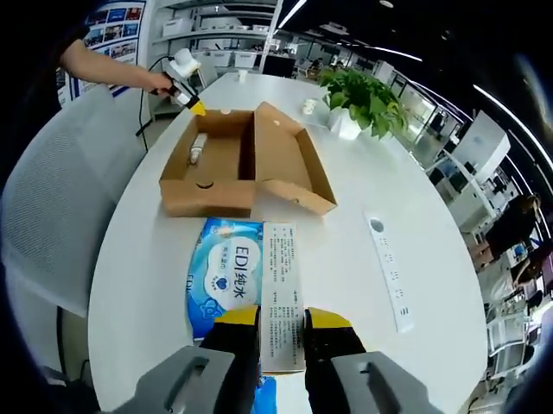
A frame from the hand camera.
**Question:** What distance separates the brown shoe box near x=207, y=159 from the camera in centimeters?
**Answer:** 39.4 cm.

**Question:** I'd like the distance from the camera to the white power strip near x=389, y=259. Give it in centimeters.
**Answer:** 35.4 cm.

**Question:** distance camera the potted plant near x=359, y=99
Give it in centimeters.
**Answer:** 48.4 cm.

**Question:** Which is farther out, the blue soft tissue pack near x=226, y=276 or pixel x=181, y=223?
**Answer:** Pixel x=181, y=223.

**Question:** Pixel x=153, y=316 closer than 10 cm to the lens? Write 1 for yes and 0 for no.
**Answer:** 0

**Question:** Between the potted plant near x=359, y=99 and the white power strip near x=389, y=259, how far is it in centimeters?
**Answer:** 52.2 cm.

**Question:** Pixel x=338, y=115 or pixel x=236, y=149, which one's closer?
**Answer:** Pixel x=236, y=149.

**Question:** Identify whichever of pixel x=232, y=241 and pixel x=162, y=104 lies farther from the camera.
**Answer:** Pixel x=162, y=104.

